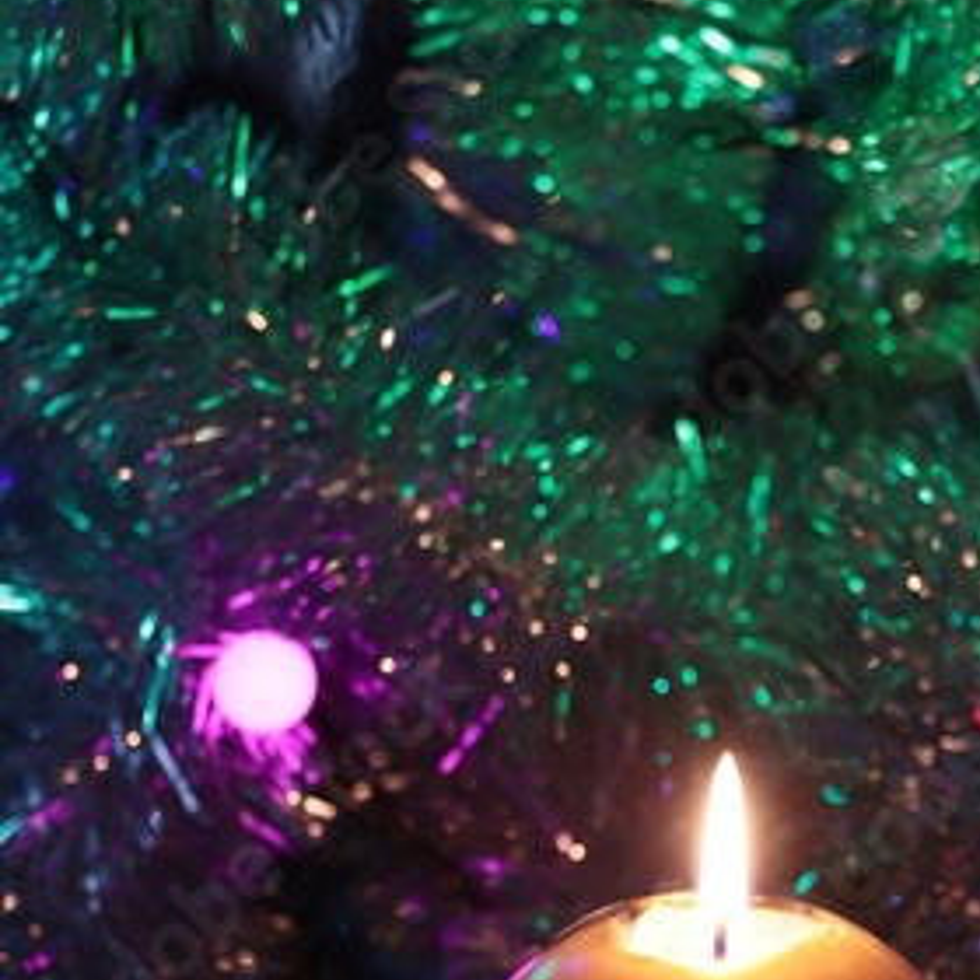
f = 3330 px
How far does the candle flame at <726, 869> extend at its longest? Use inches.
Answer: That's around 1.1 inches.
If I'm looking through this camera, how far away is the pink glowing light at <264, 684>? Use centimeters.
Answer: Estimated at 56.7 centimeters.
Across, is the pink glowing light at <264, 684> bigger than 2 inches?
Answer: Nope
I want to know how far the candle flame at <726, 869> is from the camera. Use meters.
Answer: I'd estimate 0.466 meters.
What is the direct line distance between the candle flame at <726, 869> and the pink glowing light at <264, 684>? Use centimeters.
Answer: 12.9 centimeters or so.
